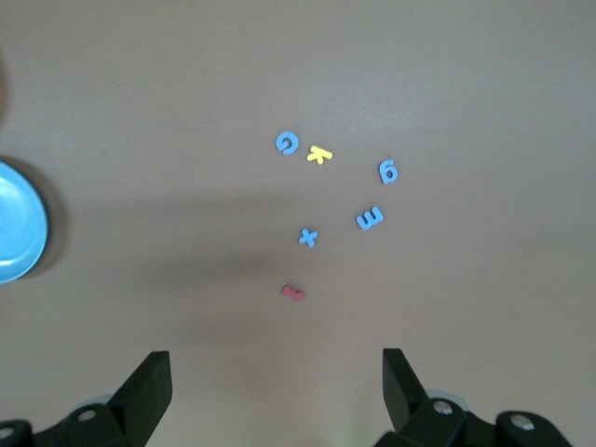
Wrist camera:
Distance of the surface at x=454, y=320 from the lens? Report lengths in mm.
586
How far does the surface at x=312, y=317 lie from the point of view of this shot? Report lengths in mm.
587
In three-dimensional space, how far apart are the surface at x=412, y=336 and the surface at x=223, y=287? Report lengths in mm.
320
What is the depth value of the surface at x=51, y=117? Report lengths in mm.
527
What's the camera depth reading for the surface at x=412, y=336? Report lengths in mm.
593
